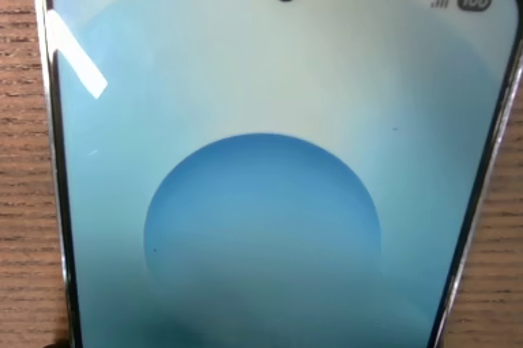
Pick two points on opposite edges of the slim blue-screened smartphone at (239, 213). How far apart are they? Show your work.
True span ≈ 6.8 cm
Edges: (60, 213), (474, 213)
Apparent span = 474 - 60 = 414 px
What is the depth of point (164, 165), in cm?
6.7
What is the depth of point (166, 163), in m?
0.067
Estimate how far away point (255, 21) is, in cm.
6.0
